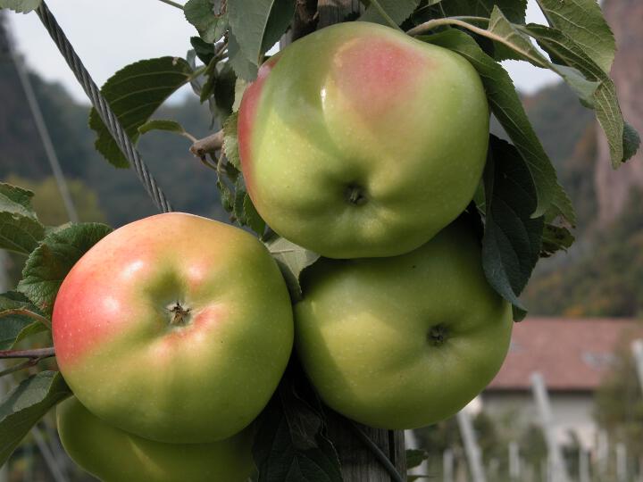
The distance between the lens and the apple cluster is 49.2 cm.
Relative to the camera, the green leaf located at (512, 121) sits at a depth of 48.3 cm.
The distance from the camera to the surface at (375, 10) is 52.6 cm.
